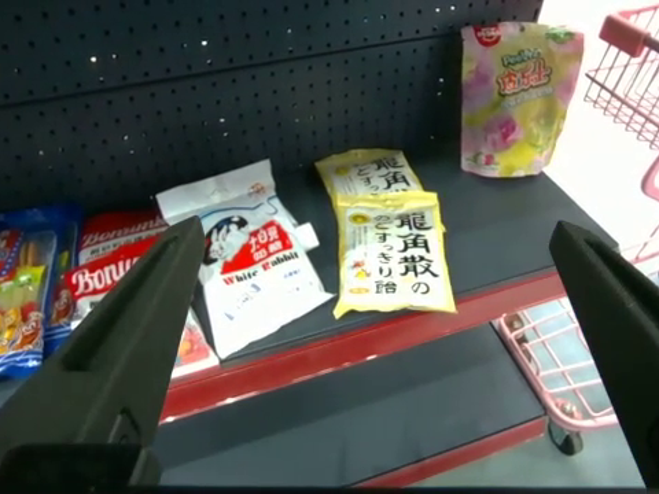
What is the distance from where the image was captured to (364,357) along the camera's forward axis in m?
0.488

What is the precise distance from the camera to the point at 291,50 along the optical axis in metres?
0.551

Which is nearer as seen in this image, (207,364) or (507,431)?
(207,364)

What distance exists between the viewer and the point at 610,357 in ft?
0.324

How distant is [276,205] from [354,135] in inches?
7.46

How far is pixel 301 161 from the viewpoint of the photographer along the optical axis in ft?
2.183

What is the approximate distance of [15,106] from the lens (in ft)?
1.654

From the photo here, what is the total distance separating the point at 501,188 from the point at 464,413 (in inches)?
16.74

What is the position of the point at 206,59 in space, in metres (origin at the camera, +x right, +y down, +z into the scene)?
(-0.141, -0.217, 0.529)

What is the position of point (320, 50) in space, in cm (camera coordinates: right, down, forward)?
(-1.0, -24.3, 56.1)

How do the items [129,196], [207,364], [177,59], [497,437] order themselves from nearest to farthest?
[207,364] < [177,59] < [129,196] < [497,437]

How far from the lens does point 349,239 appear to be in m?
0.540

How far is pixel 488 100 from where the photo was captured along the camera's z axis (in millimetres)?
598

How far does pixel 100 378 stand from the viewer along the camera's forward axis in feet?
0.250

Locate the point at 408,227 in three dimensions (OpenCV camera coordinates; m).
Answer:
(0.097, -0.024, 0.550)

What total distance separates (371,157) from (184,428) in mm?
571

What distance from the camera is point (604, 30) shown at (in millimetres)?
537

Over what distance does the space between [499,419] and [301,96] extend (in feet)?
2.129

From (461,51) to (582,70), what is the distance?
17.7 cm

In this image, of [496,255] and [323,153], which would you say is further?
[323,153]

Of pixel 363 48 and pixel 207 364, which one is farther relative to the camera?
pixel 363 48

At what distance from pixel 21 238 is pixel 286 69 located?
1.231ft

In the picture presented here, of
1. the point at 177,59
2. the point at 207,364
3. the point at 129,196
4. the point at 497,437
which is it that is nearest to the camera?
the point at 207,364
